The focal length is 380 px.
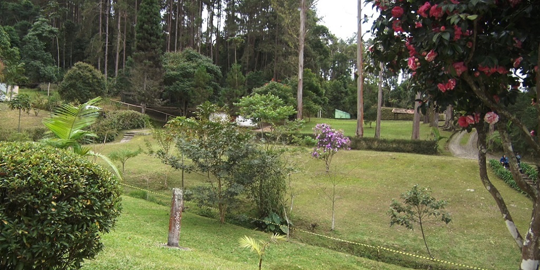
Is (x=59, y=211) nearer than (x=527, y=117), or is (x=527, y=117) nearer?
(x=59, y=211)

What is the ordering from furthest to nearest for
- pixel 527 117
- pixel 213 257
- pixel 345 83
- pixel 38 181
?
1. pixel 345 83
2. pixel 527 117
3. pixel 213 257
4. pixel 38 181

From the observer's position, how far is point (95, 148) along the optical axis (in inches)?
613

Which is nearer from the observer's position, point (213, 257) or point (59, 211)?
point (59, 211)

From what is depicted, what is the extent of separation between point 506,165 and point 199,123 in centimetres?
1116

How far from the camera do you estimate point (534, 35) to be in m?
3.14

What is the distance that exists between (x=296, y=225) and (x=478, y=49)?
6.78 meters

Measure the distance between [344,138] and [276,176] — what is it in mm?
5669

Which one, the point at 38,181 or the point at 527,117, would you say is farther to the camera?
the point at 527,117

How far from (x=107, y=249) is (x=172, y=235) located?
1599 mm

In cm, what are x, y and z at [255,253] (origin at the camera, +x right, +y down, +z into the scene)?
(-25, 208, 660)

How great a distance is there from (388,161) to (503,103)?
41.3ft

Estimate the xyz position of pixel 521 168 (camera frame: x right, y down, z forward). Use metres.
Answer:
(8.58, 1.14, 12.84)

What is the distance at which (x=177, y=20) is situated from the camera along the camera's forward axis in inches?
1463

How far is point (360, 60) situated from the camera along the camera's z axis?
1897 centimetres

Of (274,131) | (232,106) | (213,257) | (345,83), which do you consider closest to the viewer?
(213,257)

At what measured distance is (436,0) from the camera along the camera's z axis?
3.22 meters

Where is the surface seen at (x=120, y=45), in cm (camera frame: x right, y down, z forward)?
(-1371, -820, 3447)

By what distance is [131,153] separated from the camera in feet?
38.3

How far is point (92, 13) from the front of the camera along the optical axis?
35.1 metres

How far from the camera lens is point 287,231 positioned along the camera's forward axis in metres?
8.51

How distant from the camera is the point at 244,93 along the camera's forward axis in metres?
28.9

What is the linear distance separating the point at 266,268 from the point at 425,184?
30.8ft
